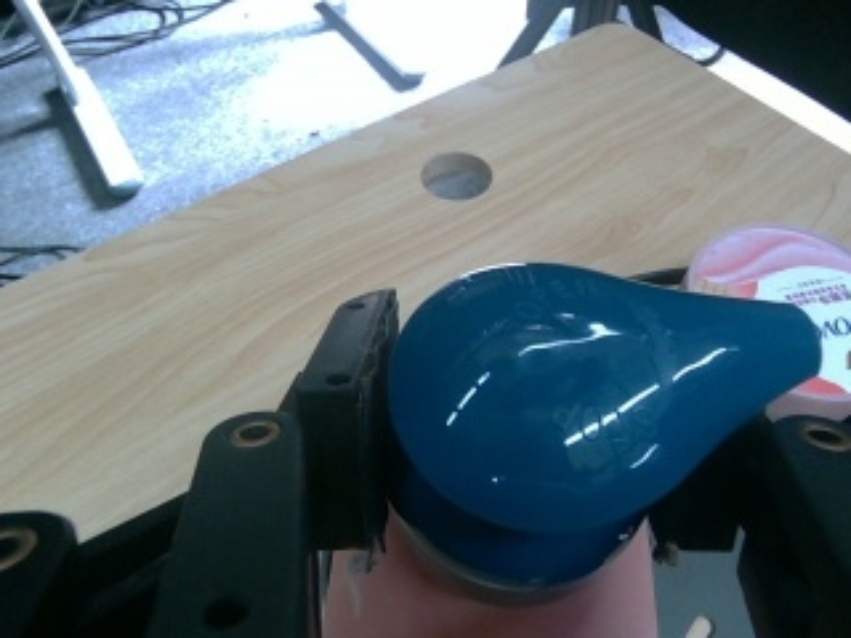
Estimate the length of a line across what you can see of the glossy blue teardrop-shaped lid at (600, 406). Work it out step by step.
Physical span ≈ 4.5 cm
Edges: (393, 370), (730, 430)
Apparent span = √((730 − 393)² + (430 − 370)²) = 342 px
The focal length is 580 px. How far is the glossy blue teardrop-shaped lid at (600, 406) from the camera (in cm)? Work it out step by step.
Distance = focal length × physical span ÷ apparent span = 580 × 4.5 ÷ 342 = 7.6 cm
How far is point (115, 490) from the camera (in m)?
0.28
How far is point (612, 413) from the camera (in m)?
0.07
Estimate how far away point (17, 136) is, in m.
1.38
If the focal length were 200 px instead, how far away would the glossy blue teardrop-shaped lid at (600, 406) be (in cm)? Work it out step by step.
Distance = focal length × physical span ÷ apparent span = 200 × 4.5 ÷ 342 = 2.6 cm
